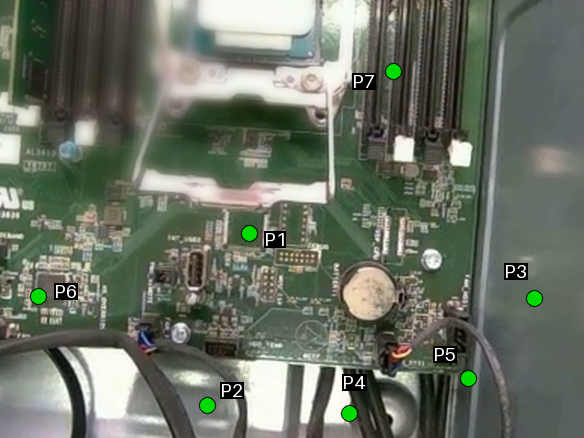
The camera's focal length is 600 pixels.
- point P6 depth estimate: 22.9 cm.
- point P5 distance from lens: 23.2 cm.
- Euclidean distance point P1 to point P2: 7.6 cm.
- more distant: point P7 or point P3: Point P7.
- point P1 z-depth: 23.1 cm.
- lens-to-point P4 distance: 25.3 cm.
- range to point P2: 24.8 cm.
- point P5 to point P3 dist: 6.0 cm.
